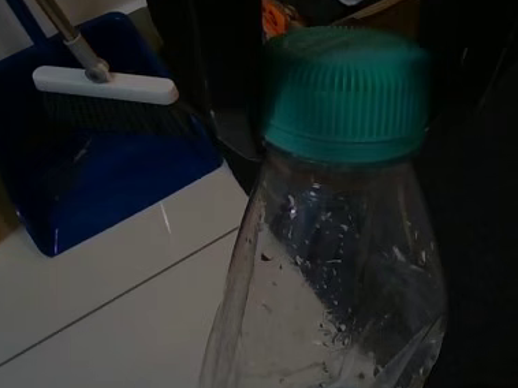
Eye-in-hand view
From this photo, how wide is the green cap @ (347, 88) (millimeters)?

25 mm.

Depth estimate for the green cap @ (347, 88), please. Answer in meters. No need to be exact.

0.08 m.

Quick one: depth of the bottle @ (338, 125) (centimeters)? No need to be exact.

8 cm.

